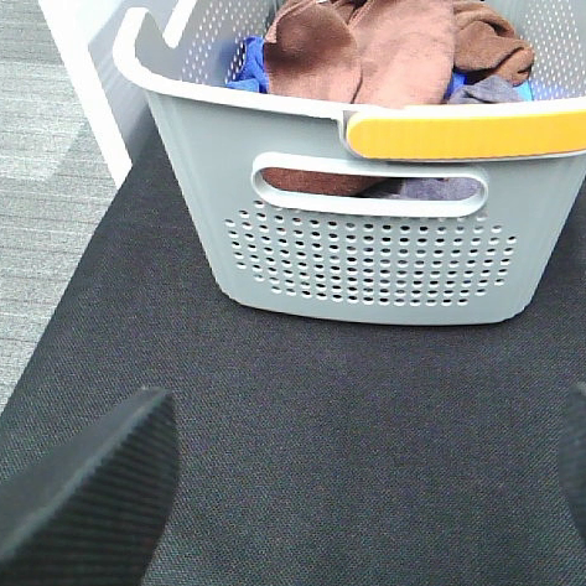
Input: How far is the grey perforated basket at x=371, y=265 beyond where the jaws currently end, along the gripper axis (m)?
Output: around 0.245 metres
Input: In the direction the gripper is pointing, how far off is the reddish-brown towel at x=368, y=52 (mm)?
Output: around 425 millimetres
